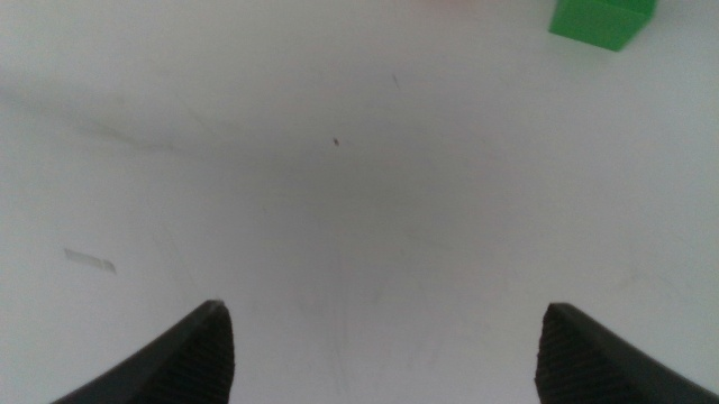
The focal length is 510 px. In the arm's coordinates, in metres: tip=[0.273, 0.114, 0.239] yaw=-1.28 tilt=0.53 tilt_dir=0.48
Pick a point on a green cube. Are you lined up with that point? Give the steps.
Green cube: at (602, 23)
Spot straight below the gripper: (406, 306)
Offset right in the image ≈ 0.128 m
Offset up in the image ≈ 0.182 m
Image right, in the arm's axes = (cos(yaw), sin(yaw)) = (cos(-1.28), sin(-1.28)) = (0.287, -0.958)
Image up, in the arm's axes = (-sin(yaw), cos(yaw)) = (0.958, 0.287)
Move = offset right × image right + offset up × image up = 0.128 × (0.287, -0.958) + 0.182 × (0.958, 0.287) = (0.211, -0.070) m
Goal = tip + move = (0.273, 0.114) + (0.211, -0.070) = (0.484, 0.044) m
Distance to move = √(0.211² + (-0.070)²) = 0.222 m
Lined up (within 0.02 m)? 0.222 ≥ 0.02, so no
